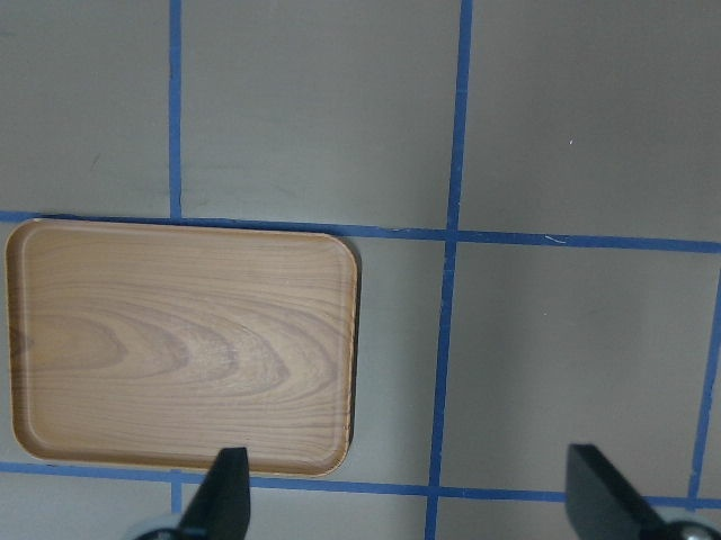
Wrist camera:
If you stretched a string from pixel (179,339) straight to pixel (287,144), how long would it be? Roughly is fine. Tell me briefly.
Roughly 20cm in a straight line.
For this image, determine the depth of pixel (563,315). Roughly is fine. Tell me briefly.
Close to 47cm.
what depth is pixel (488,479) at
Roughly is fine. Tell me briefly.
Roughly 49cm from the viewpoint.
Along the viewing direction, how far away is pixel (655,143)? Roughly is fine. Answer in a sentence.
It's 45cm away.
